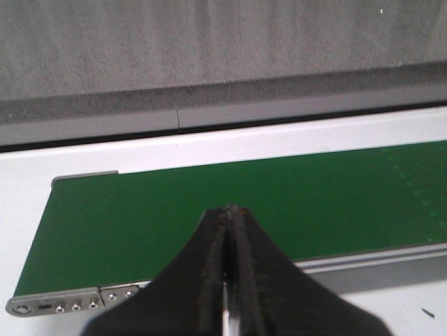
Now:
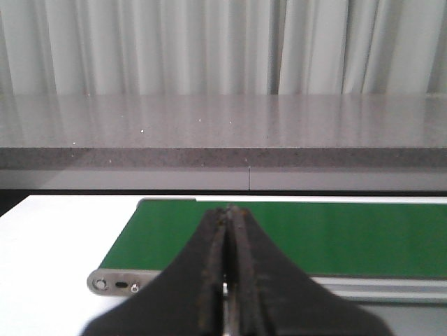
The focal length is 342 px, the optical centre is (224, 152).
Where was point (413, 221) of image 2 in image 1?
[337, 176]
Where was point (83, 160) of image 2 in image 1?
out of view
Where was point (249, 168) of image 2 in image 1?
[176, 108]
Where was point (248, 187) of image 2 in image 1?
[178, 125]
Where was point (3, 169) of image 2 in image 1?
out of view
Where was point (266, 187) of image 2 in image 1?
[197, 124]
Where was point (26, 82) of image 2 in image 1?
out of view
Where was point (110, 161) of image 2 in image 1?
[10, 115]
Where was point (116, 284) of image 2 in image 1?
[40, 307]
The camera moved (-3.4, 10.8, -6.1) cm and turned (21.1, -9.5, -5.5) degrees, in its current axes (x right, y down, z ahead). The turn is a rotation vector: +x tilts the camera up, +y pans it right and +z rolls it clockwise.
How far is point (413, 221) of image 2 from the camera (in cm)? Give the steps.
Same point in image 1: (337, 176)
Lens distortion: small
Without the rotation = (337, 176) rotated by (-21.1, 9.5, 5.5) degrees = (412, 337)
Disparity in y = 337 - 221 = 116 px
Pixels from centre = 337 - 152 = 185 px
Depth = (focal length * move down - pixels from centre * move ahead) / disparity = (342 * 10.8 - 185 * (-6.1)) / 116 = (3693.6 - (-1128.5)) / 116 = 4822.1 / 116 = 41.6 cm
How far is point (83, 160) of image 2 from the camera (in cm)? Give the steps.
Same point in image 1: out of view, so can't triangulate
Depth by eye ≈ 63.9 cm
